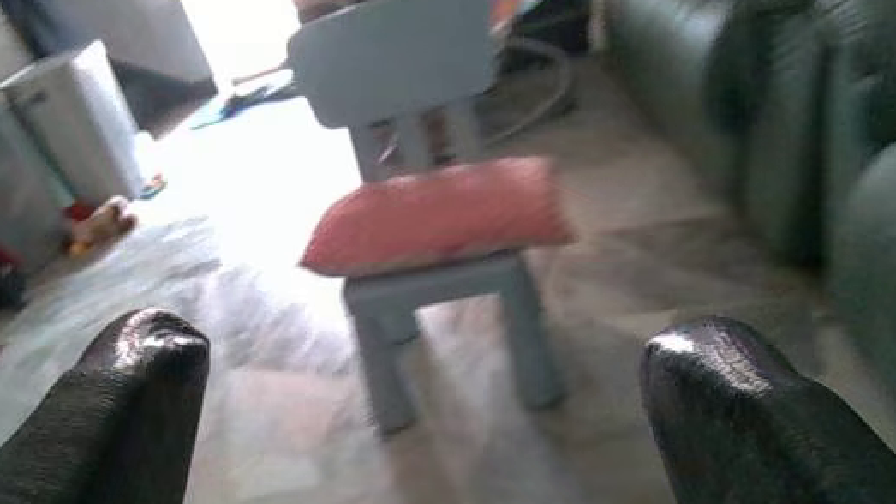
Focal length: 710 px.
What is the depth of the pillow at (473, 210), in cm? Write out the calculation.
Real span ≈ 39.6 cm
Edge pixels: (313, 236), (560, 196)
Apparent span = √((560 - 313)² + (236 - 196)²) = 250 px
Distance from the camera = focal length · real span / apparent span = 710 · 39.6 / 250 = 112.5 cm
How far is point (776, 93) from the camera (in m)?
1.08
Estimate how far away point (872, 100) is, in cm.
84.9
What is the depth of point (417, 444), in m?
1.22
